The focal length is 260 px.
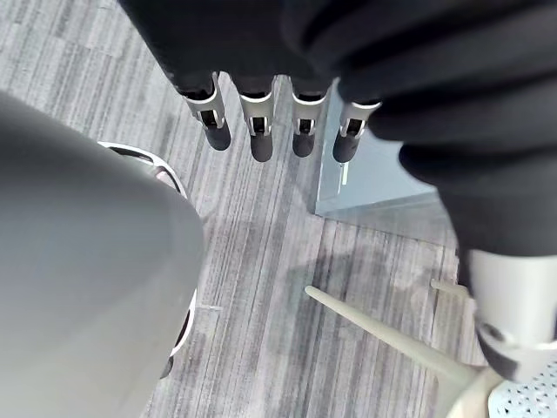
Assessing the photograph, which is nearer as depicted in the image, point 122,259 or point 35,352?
point 35,352

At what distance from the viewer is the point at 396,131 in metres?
0.069

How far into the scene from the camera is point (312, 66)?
0.066 meters

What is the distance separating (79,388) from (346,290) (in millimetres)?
628

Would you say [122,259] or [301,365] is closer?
[122,259]

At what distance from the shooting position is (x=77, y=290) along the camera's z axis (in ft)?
0.224

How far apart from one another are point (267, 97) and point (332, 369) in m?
0.663

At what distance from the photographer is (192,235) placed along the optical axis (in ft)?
0.473

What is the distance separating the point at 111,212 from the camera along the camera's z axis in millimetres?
83

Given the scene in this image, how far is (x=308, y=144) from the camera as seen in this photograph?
172 millimetres

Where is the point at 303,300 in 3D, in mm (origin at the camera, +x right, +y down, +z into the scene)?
(45, 196, 610)

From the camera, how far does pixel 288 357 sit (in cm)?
59.5

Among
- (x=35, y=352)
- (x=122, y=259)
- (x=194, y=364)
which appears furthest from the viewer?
(x=194, y=364)

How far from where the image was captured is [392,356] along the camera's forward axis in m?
0.672

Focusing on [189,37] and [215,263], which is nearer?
[189,37]

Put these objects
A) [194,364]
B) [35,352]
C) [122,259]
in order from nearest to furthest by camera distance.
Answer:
[35,352]
[122,259]
[194,364]

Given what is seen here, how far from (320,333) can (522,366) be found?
1.867 ft

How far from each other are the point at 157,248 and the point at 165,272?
0.011m

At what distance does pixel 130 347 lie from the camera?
0.089 metres

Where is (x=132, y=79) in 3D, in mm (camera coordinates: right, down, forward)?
(-299, -273, 513)

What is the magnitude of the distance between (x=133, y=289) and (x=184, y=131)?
0.518m

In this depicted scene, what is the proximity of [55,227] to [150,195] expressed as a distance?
4.6 centimetres

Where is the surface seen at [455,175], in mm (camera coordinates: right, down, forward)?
(42, -10, 63)
